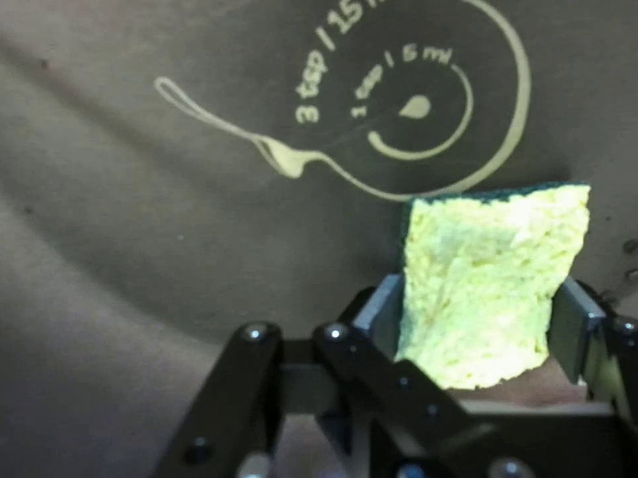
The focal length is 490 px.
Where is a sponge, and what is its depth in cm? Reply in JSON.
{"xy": [492, 244], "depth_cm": 13.7}
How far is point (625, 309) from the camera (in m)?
0.180
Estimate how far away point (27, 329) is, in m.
0.169
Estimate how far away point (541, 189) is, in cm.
13.6
